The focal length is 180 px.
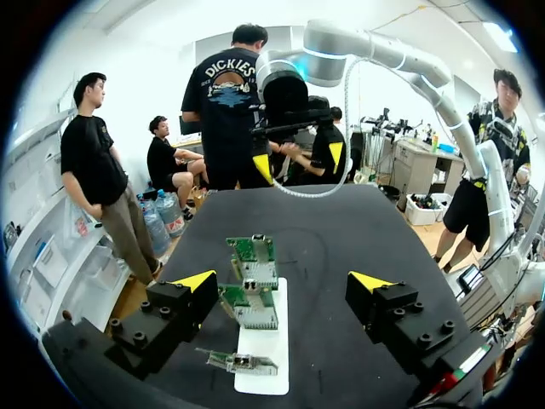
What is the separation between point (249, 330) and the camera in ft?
0.81

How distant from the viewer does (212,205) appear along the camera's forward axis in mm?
606

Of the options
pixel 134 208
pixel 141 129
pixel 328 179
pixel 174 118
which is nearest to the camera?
pixel 134 208

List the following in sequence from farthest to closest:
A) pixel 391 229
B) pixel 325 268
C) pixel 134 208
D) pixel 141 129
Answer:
1. pixel 141 129
2. pixel 134 208
3. pixel 391 229
4. pixel 325 268

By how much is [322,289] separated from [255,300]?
184 mm

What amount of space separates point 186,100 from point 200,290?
91.4 cm

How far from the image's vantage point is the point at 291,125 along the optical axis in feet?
0.86

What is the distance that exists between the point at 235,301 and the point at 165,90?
3092 millimetres

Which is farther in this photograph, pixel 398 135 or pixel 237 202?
pixel 398 135

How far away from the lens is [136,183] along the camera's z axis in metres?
1.60

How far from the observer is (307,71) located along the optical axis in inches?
12.08

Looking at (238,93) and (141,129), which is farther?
(141,129)

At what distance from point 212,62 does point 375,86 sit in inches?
102.03

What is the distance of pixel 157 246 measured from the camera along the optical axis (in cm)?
132.9

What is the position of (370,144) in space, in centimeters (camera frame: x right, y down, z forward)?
(126.9, -91.6, 222.3)

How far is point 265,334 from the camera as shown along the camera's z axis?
241 millimetres

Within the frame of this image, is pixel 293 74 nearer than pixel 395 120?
Yes

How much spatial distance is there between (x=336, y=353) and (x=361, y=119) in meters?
2.58

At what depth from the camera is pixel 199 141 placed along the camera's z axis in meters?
2.25

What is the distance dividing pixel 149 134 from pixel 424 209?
3426 millimetres

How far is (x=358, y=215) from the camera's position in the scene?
1.672 ft

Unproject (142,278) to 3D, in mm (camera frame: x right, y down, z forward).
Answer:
(-1043, 525, 974)

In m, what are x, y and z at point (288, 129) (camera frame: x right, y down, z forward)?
(0.011, -0.126, 0.265)
